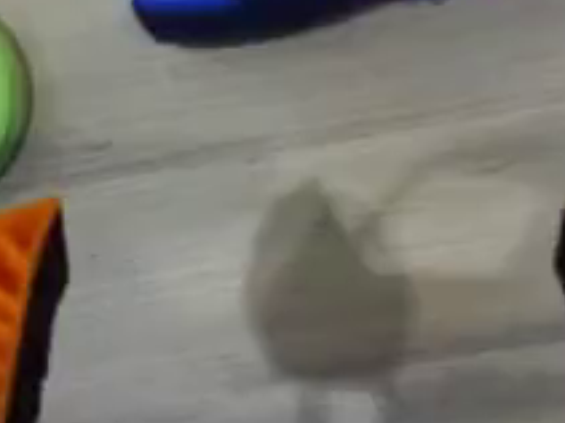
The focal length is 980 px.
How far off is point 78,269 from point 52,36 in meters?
0.096

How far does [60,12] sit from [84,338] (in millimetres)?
134

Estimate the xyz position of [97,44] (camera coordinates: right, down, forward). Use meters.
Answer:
(-0.075, -0.068, 0.399)

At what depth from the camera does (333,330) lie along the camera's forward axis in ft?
1.253

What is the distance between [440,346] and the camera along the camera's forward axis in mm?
376

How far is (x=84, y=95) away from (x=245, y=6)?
3.37 inches

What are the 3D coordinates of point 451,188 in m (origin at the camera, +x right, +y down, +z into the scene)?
(0.065, -0.009, 0.377)

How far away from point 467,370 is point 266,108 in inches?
5.04

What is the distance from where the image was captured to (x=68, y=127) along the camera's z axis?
0.400m

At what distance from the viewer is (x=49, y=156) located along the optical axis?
1.314 ft

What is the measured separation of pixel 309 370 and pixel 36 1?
0.187 meters

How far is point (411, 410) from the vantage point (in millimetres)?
377

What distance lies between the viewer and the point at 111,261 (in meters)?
0.396

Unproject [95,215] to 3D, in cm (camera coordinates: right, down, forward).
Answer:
(-7.6, 0.2, 39.7)

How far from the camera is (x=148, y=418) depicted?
39.2cm

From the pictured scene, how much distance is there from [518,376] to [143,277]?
0.494 feet

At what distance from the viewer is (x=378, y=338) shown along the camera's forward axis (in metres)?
0.379

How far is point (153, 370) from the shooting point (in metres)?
0.392
